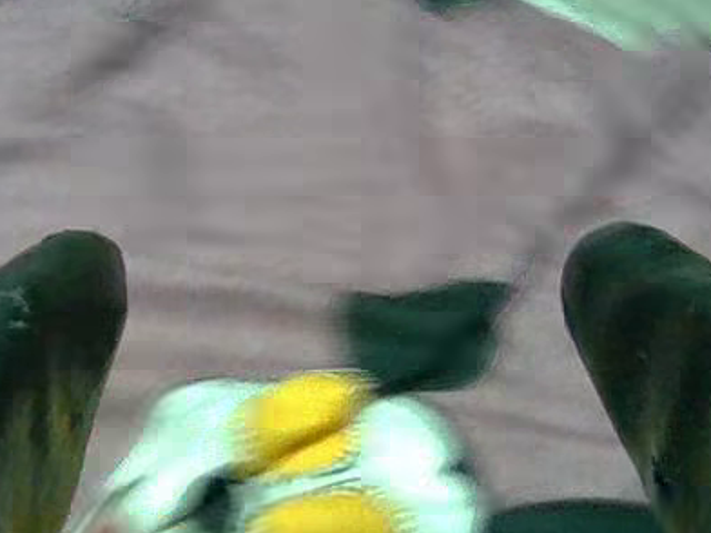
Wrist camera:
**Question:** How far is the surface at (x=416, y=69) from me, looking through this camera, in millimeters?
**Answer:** Roughly 289 mm

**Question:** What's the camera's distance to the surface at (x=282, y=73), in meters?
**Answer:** Roughly 0.307 m

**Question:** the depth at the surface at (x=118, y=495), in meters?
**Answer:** Roughly 0.180 m

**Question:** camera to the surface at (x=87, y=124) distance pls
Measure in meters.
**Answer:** Roughly 0.305 m

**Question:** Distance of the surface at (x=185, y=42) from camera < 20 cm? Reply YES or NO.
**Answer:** NO

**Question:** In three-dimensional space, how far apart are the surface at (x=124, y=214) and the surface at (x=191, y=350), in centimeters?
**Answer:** Roughly 7.8 cm

